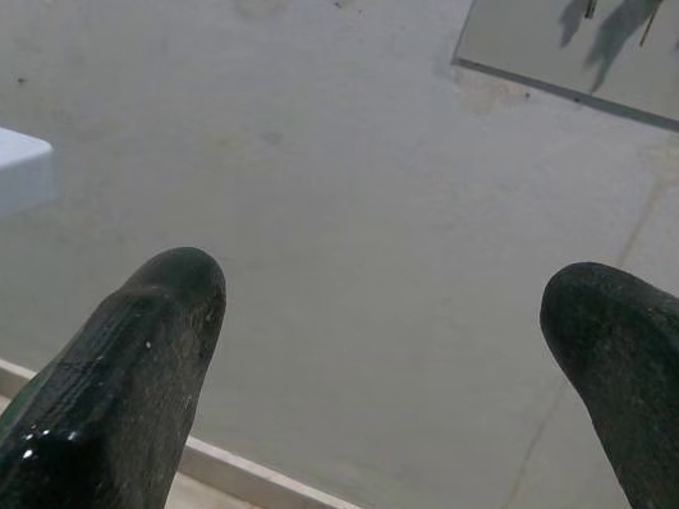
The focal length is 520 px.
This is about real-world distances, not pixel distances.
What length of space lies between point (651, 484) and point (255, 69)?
639 millimetres

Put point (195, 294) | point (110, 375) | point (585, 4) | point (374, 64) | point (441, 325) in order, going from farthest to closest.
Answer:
point (441, 325), point (374, 64), point (585, 4), point (195, 294), point (110, 375)

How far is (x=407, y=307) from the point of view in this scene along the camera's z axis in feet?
2.332

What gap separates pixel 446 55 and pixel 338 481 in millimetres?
688

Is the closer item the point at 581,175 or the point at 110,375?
the point at 110,375

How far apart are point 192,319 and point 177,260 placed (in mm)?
15

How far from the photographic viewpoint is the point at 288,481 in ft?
2.979

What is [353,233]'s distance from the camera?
0.688 metres

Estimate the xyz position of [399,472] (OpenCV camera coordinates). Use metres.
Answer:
(0.097, 0.347, 0.840)

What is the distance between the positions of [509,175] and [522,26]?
164 millimetres

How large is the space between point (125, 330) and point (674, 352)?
0.073 m

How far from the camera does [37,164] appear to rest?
1.304 feet

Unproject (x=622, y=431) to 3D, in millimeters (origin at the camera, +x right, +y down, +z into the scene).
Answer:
(43, 27, 79)

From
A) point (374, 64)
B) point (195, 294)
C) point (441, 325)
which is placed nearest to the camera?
point (195, 294)

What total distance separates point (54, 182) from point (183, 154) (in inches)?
11.90

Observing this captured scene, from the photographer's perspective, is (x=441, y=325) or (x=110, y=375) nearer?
(x=110, y=375)

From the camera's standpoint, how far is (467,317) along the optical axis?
0.692m

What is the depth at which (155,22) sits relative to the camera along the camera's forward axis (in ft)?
2.126

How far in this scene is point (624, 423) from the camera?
0.078m

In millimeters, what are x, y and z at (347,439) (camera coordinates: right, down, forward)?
(13, 294, 843)

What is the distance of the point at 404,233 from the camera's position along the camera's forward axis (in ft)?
2.195

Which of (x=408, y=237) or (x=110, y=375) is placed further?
(x=408, y=237)

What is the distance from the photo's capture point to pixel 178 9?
63.3cm
